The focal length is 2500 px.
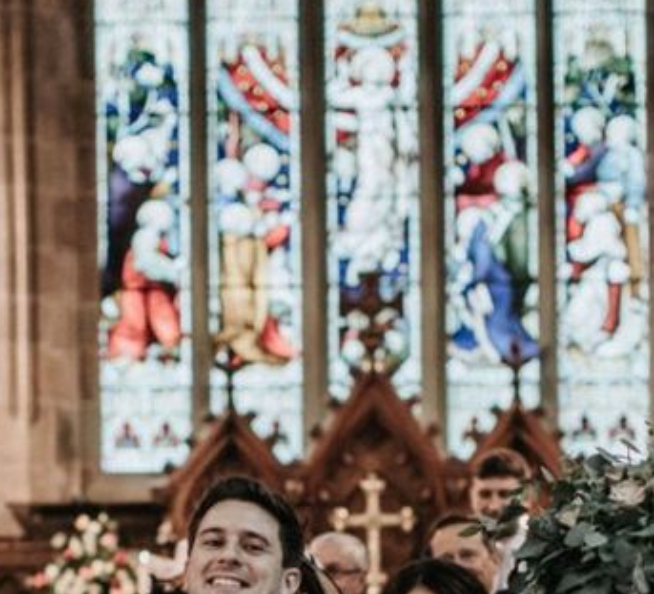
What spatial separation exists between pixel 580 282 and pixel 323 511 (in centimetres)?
182

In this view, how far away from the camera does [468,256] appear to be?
39.0 ft

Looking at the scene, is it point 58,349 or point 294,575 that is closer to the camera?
point 294,575

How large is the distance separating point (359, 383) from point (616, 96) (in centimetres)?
204

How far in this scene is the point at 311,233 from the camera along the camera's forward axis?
11.9 meters

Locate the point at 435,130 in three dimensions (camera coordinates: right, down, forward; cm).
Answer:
(52, -79, 1192)

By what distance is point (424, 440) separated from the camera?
36.0 ft

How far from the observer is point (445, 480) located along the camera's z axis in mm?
10945

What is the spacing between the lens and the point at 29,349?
11.3 metres

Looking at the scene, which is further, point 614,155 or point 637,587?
point 614,155

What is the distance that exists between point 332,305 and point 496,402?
2.95ft

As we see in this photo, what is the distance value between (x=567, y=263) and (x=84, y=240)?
229 cm

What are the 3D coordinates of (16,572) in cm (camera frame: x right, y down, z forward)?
(-135, 120, 1081)

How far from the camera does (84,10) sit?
39.1 ft

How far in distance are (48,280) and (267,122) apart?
1.35 meters

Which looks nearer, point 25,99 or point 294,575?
point 294,575

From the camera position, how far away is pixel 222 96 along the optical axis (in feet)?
39.3

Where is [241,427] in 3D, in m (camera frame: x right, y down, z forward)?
(-0.38, 0.58, 11.01)

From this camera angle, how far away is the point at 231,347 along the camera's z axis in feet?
38.6

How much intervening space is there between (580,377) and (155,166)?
2.26 metres

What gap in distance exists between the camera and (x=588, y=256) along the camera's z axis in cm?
1188
